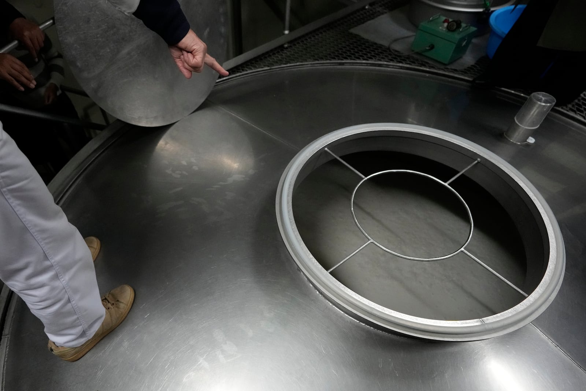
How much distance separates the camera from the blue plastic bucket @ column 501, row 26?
Approximately 68.0 in

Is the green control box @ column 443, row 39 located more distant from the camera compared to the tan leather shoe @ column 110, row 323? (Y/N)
Y

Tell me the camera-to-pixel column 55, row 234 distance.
Approximately 32.6 in

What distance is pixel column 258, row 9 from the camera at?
Approximately 90.9 in

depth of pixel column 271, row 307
Approximately 41.0 in

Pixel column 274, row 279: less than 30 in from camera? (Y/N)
N

